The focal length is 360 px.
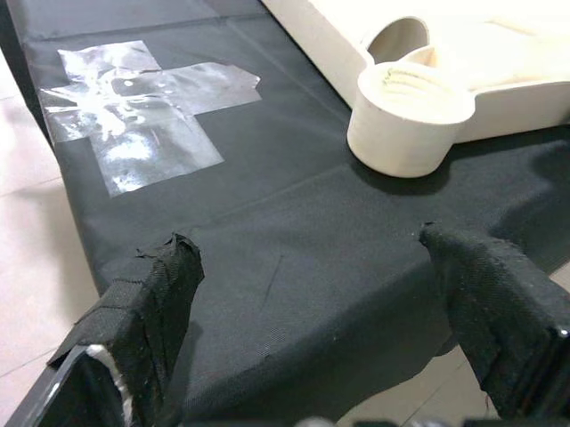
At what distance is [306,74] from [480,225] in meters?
0.18

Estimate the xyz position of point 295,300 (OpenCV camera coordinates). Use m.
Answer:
(0.004, 0.037, 0.159)

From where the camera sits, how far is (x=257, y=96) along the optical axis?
262 mm

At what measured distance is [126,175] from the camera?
0.20 m

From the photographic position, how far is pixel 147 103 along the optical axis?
247 mm

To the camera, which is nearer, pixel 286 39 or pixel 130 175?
pixel 130 175

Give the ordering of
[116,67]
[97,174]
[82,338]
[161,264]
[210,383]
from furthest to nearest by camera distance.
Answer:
[116,67] → [97,174] → [210,383] → [161,264] → [82,338]

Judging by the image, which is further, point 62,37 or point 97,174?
point 62,37

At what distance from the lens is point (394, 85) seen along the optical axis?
216mm

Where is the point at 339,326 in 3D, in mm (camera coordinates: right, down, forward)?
(24, 48, 156)

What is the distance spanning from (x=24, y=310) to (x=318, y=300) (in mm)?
904

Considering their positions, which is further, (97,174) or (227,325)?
(97,174)

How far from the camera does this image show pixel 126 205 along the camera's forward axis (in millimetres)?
189

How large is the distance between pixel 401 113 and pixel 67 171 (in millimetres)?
187

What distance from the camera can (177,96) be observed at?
0.26m

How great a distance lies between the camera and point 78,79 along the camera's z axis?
258 mm

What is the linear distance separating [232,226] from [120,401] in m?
0.12

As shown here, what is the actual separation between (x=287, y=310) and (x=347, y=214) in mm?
66

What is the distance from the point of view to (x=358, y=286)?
0.17 m

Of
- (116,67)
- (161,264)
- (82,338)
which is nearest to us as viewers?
(82,338)

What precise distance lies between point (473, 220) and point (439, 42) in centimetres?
14.2

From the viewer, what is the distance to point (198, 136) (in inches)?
8.97

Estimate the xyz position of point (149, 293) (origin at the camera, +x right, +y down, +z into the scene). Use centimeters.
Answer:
(-2.8, 1.5, 7.3)
